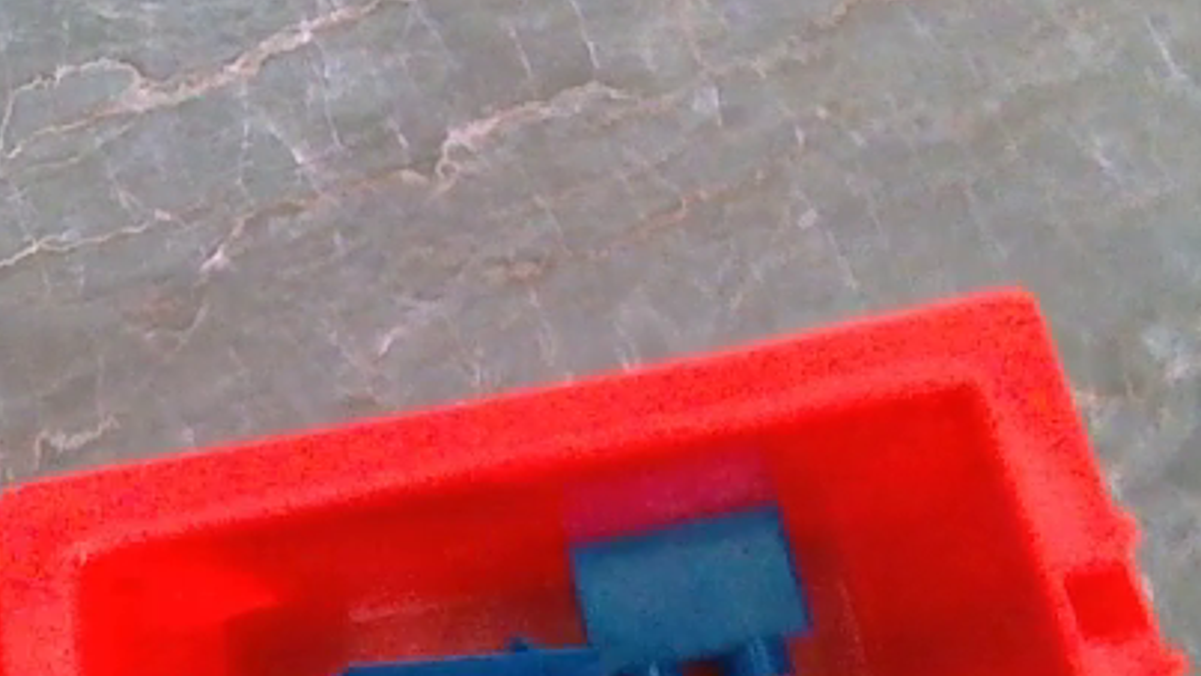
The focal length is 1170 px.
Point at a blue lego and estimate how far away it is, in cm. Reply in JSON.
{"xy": [704, 588], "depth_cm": 16.5}
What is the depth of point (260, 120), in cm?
23.5
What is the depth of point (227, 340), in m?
0.22
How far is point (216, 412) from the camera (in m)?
0.22
